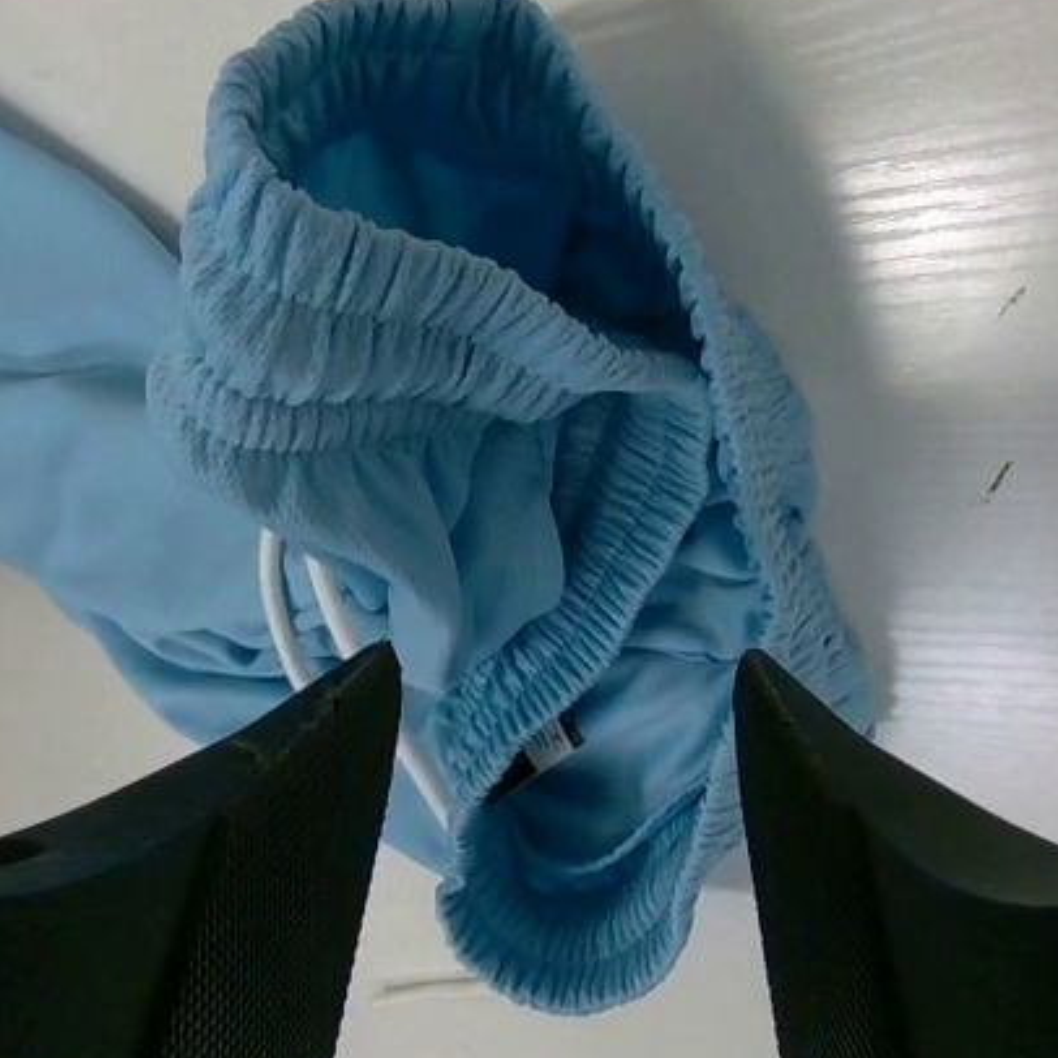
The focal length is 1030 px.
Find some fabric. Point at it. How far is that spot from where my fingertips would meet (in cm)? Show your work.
Where the fingertips would meet: at (564, 669), depth ~ 14.9 cm
Fabric: at (467, 368), depth ~ 18.2 cm
Forward = object depth - fingertip depth = 18.2 - 14.9 = 3.3 cm
Right of the fingertips ~ -1.8 cm
Down from the fingertips ~ -4.9 cm
Distance = sqrt(forward**2 + right**2 + down**2) = sqrt(3.3**2 + (-1.8)**2 + (-4.9)**2) = 6.2 cm
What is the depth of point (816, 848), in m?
0.09
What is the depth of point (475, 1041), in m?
0.37
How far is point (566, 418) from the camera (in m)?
0.23
